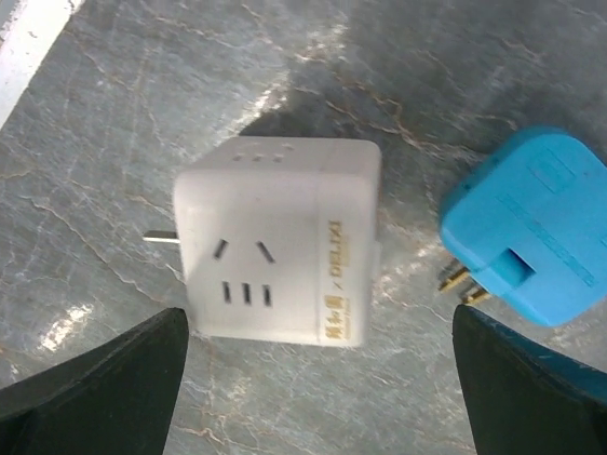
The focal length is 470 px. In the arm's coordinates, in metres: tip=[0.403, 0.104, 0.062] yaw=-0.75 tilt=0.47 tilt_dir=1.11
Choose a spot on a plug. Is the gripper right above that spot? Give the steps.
Plug: pixel (550, 235)
Spot straight below the gripper: (317, 319)
Error right in the image ≈ 0.077 m
Error up in the image ≈ 0.020 m
Image right, in the arm's axes = (cos(yaw), sin(yaw)) = (cos(-0.75), sin(-0.75)) = (0.732, -0.682)
Image up, in the arm's axes = (-sin(yaw), cos(yaw)) = (0.682, 0.732)
Move = error right × image right + error up × image up = 0.077 × (0.732, -0.682) + 0.020 × (0.682, 0.732) = (0.070, -0.038) m
New position = tip + move = (0.403, 0.104) + (0.070, -0.038) = (0.473, 0.066) m
Distance to move = √(0.070² + (-0.038)²) = 0.080 m
Lined up (within 0.02 m)? 0.080 ≥ 0.02, so no
